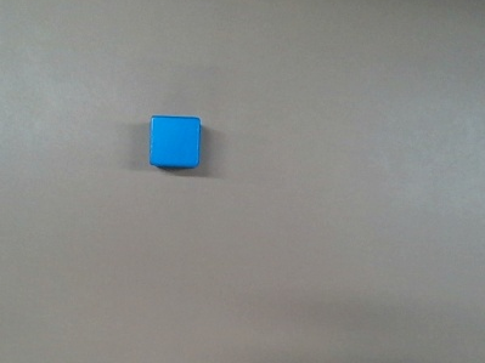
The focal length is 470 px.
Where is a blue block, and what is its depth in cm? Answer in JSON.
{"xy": [174, 140], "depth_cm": 47.8}
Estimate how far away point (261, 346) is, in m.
0.57
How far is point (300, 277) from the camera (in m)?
0.55
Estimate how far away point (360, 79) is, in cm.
51.8
